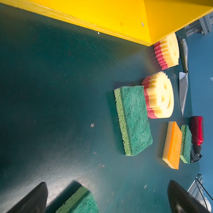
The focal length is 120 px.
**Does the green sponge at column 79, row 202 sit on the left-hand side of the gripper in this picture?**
Yes.

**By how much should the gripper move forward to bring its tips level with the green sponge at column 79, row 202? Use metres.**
Something like 0.020 metres.

